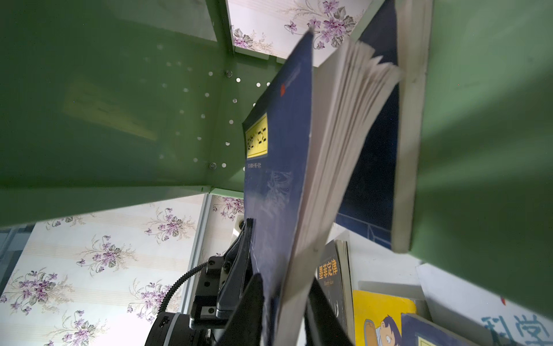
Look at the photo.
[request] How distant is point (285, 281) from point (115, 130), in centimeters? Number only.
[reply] 10.6
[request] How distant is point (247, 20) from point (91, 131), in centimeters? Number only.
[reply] 41.2
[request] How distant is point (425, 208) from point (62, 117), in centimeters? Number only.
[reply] 15.6
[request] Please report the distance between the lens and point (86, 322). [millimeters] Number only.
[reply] 623
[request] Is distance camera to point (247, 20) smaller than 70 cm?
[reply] Yes
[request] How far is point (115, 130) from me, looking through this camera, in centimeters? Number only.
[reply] 9.7
